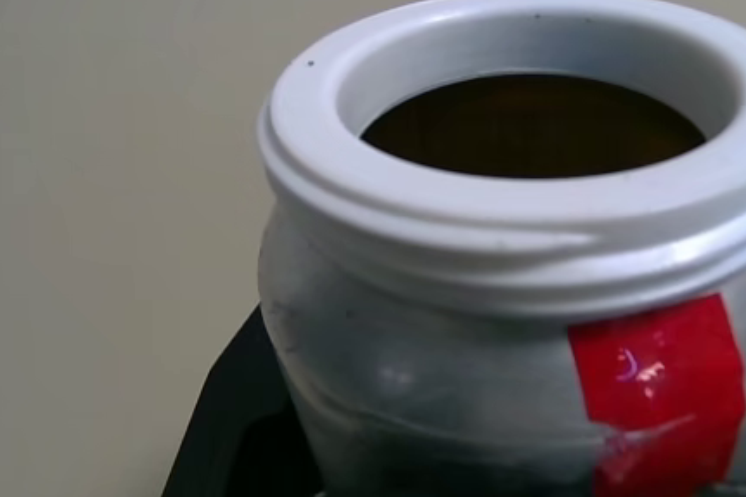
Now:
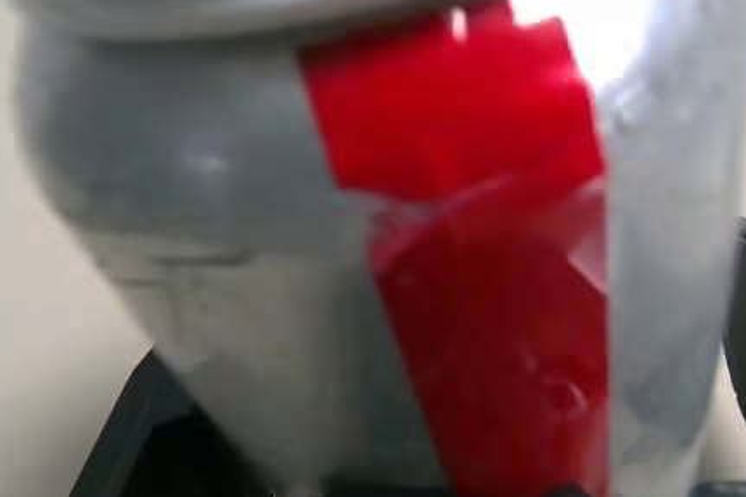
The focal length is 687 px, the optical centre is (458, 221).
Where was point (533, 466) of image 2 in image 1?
out of view
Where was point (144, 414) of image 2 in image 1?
on the gripper
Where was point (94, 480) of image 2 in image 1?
on the gripper
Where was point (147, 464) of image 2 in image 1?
on the gripper
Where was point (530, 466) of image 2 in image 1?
out of view
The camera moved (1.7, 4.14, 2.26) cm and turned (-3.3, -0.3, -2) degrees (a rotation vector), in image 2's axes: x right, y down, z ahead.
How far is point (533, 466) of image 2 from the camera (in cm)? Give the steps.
Match in image 1: out of view, so can't triangulate
Depth by eye ≈ 6.5 cm
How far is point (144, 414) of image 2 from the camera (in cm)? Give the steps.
Match in image 1: it moves with the camera, so can't triangulate
Depth by eye ≈ 7.8 cm
